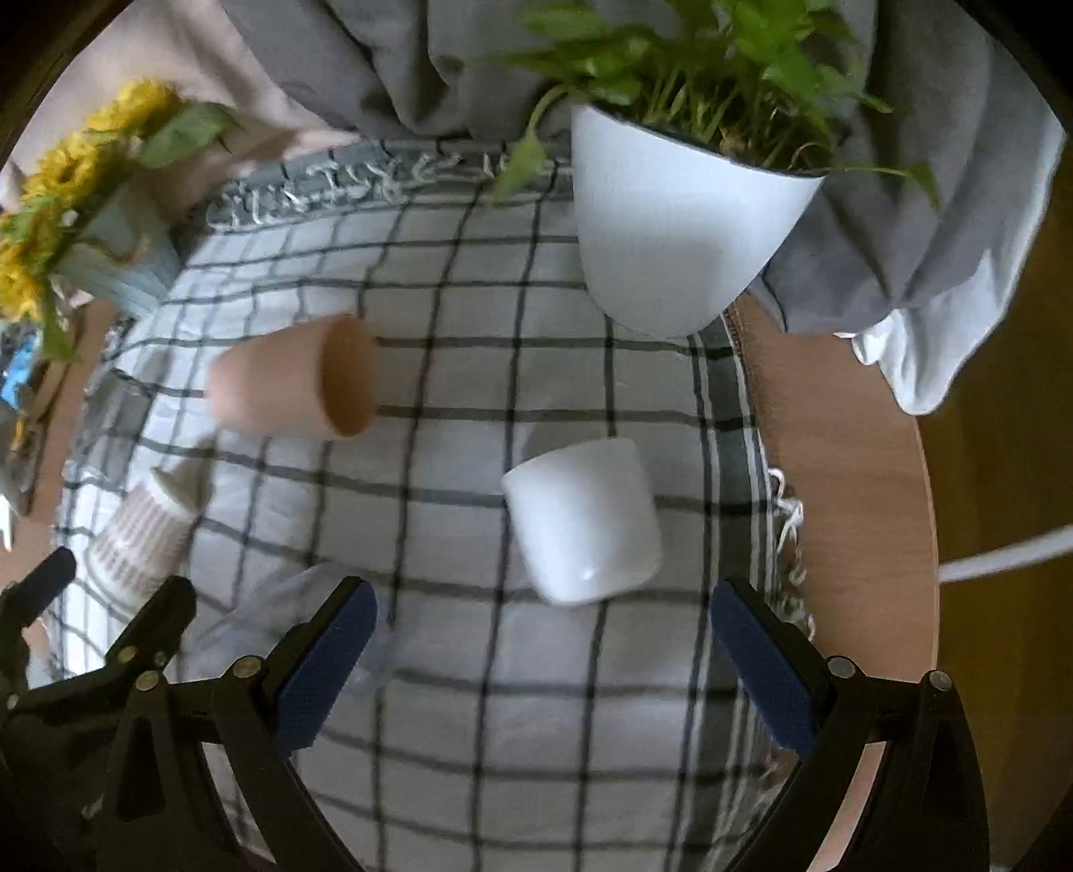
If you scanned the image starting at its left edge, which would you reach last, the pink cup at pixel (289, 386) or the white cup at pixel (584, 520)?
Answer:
The white cup.
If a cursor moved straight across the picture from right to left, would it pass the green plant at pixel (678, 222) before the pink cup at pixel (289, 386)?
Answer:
Yes.
